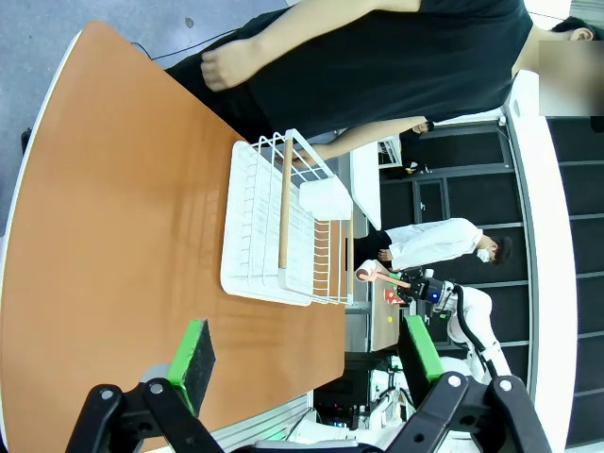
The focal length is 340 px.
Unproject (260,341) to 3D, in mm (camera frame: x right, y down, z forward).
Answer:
(-89, 233, 701)

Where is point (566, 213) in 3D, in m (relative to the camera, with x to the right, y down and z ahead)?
(2.748, -0.185, 2.795)

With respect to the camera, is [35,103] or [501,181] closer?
[35,103]

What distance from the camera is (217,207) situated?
601 millimetres

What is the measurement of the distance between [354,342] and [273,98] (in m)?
1.75

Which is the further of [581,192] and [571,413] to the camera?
[581,192]

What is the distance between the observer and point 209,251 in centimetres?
57.3

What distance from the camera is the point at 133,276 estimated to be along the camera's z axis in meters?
0.41

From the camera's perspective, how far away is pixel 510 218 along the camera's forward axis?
10.412 ft

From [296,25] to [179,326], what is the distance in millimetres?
535

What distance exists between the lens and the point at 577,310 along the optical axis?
2.56m

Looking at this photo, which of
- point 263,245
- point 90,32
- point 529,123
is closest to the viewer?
point 90,32

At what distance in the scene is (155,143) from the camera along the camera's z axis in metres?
0.47

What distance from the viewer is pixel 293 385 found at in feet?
2.73

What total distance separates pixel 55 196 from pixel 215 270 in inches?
12.51

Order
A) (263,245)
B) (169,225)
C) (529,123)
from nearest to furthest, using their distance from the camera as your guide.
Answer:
1. (169,225)
2. (263,245)
3. (529,123)

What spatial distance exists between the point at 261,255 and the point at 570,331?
11.159 ft

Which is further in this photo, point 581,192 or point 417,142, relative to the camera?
point 417,142

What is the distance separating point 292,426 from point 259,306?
538 millimetres

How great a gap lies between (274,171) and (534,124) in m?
3.72

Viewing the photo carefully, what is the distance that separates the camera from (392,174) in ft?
12.65

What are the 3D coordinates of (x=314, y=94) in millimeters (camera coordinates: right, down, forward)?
(27, -288, 683)

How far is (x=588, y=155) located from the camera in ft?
9.21
